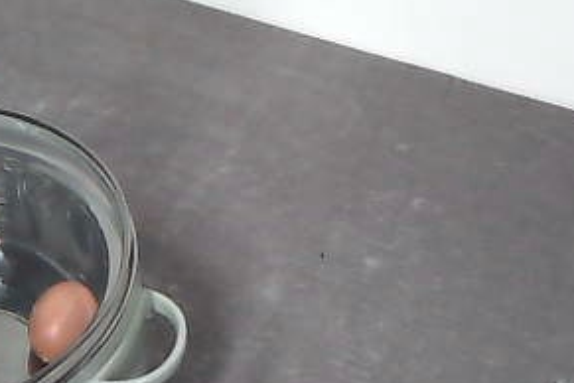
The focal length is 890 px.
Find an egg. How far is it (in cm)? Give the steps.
Position in the image: (64, 310)
Edge pixels: (32, 348), (87, 286)
Apparent size = sqrt((87 - 32)**2 + (348 - 286)**2) = 83 px
Actual size ~ 5.0 cm
Distance from the camera = focal length * actual size / apparent size = 890 * 5.0 / 83 = 53.6 cm
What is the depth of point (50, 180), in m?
0.54
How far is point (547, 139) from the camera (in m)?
0.81
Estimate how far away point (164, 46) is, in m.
0.86
